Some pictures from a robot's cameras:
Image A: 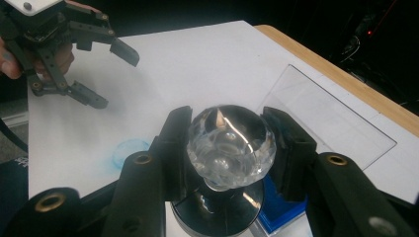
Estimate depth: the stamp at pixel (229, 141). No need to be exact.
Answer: 8 cm.
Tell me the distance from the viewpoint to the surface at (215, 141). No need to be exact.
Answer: 8 cm.
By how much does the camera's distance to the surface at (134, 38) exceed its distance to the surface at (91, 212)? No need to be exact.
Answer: 39 cm.
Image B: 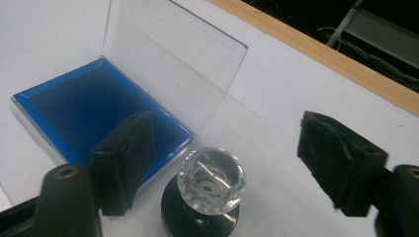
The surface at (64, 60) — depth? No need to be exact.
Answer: 23 cm.
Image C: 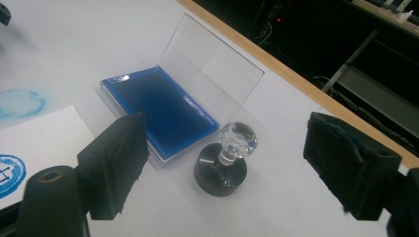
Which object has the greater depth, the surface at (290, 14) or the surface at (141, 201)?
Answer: The surface at (290, 14).
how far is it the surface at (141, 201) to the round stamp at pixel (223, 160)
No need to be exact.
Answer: 8 cm.
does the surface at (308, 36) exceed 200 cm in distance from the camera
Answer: No.
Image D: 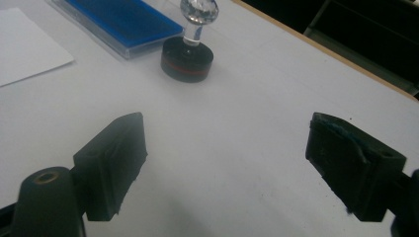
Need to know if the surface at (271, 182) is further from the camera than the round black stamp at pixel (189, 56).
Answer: No.
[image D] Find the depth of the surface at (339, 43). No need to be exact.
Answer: 148 cm.
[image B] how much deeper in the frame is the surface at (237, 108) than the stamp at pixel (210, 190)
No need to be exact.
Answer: 12 cm.
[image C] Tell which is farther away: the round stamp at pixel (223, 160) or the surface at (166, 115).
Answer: The surface at (166, 115).
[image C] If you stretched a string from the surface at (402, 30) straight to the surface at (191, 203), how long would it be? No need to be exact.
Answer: 109 cm.
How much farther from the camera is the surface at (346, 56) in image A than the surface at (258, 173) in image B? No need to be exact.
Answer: 147 cm.
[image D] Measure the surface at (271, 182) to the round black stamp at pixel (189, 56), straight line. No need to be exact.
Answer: 14 cm.
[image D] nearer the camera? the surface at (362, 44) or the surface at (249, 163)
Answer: The surface at (249, 163).
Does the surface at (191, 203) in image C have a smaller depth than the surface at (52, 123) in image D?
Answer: No.
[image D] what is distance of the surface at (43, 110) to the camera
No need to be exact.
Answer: 15 cm.
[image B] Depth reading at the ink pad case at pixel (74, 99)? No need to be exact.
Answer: 19 cm.
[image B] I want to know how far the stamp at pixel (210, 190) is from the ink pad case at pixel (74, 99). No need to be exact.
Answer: 15 cm.
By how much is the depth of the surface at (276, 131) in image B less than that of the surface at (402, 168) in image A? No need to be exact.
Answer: 7 cm.
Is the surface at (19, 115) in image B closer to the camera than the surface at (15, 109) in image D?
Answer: No.
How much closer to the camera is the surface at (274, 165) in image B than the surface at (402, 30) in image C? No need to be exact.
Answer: 64 cm.
